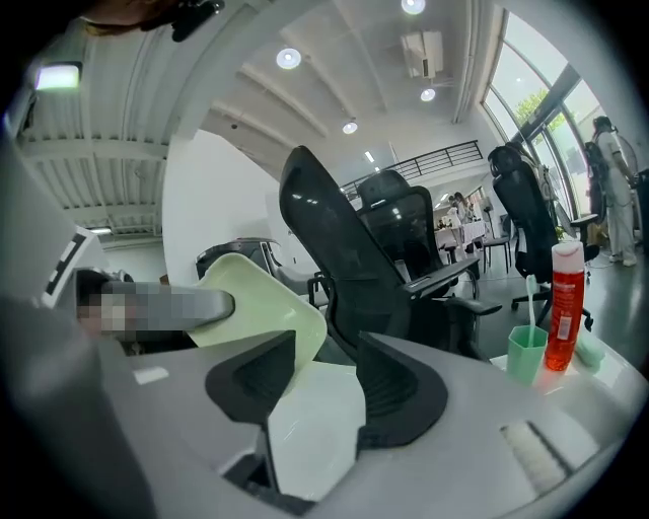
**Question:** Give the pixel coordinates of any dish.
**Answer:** (258, 295)

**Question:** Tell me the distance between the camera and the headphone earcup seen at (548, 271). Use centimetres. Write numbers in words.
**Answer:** not in the image

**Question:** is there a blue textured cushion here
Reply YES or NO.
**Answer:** NO

